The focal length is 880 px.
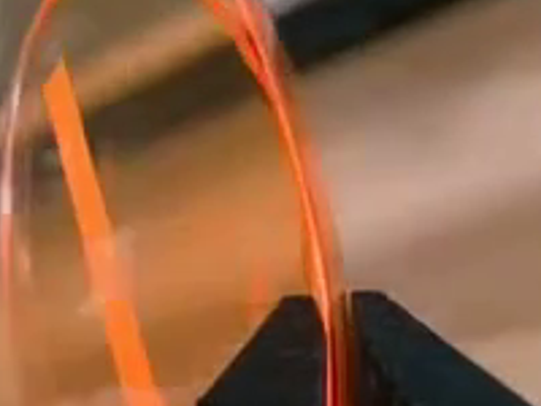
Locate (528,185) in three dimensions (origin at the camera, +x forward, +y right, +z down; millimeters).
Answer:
(269, 79, -5)

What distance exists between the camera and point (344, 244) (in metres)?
0.30

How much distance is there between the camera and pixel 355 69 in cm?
30.4

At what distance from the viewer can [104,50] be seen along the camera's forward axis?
0.526ft

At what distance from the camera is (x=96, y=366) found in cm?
15.4

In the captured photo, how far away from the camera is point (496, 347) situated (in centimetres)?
26.8

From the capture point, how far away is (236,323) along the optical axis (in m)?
0.14

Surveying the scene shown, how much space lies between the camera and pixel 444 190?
0.28 metres

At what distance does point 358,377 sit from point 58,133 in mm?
95

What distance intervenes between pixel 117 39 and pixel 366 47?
158mm

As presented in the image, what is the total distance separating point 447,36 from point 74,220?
0.17 metres

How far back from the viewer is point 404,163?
29.3cm

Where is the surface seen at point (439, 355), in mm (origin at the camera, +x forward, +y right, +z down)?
(87, 17, 15)

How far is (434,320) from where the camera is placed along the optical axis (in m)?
0.28

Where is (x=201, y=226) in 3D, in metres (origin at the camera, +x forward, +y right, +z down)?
(0.145, -0.011, 0.004)

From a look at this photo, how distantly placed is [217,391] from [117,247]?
8.0 cm

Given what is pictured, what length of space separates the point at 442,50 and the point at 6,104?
16.1 centimetres
